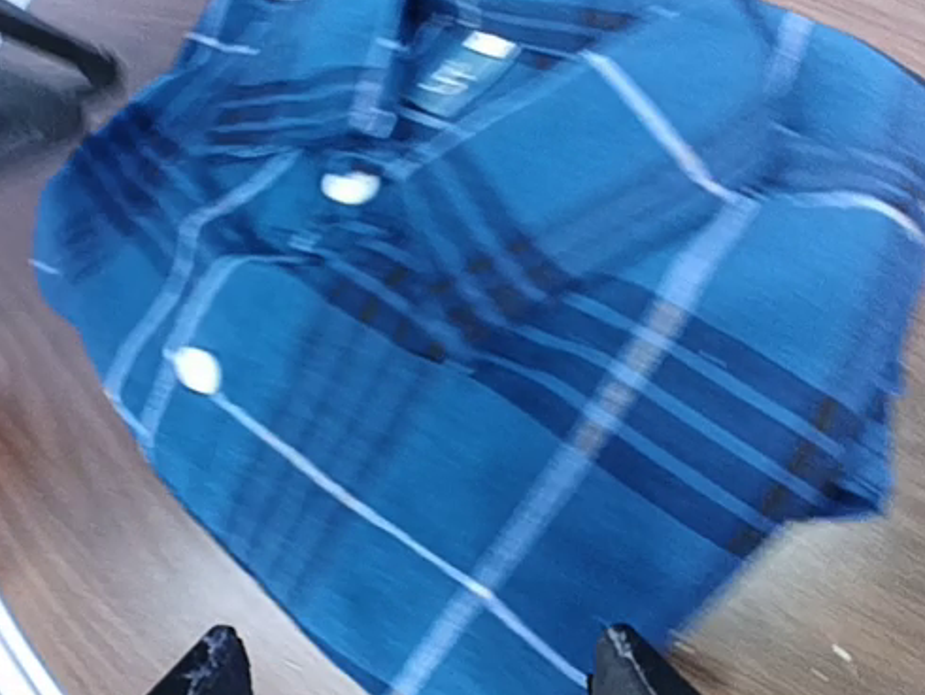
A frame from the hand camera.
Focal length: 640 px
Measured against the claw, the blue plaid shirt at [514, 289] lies right.
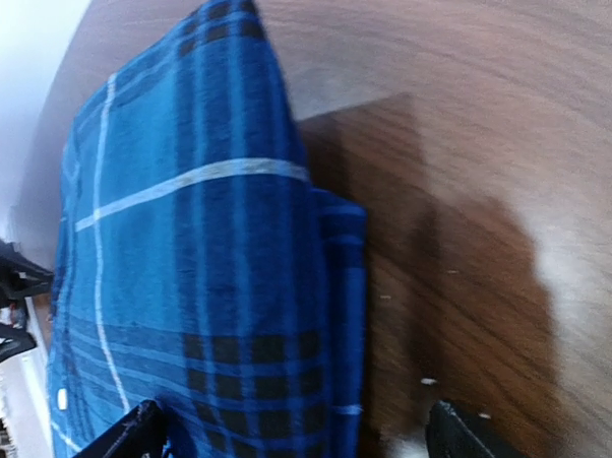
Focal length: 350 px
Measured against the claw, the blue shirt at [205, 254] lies left.
